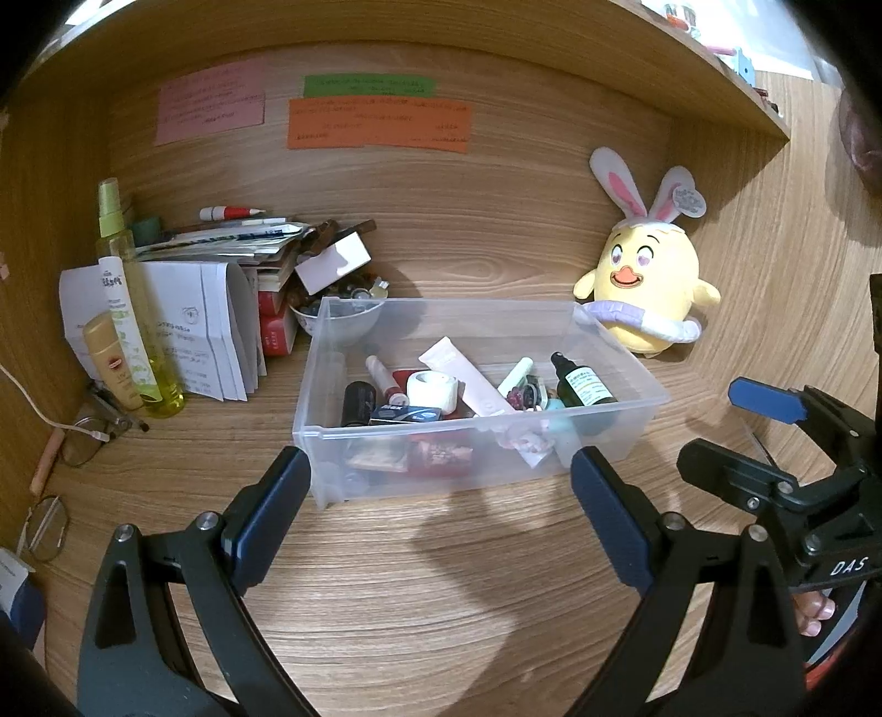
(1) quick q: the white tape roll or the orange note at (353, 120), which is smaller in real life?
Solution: The white tape roll
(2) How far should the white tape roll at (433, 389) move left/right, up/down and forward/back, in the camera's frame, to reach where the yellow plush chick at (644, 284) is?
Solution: 24.6 cm to the right, 10.9 cm up, 8.9 cm forward
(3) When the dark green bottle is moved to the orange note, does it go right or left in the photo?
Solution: Left
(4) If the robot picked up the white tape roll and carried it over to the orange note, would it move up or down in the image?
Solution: Up
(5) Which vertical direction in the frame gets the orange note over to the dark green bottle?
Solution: Down
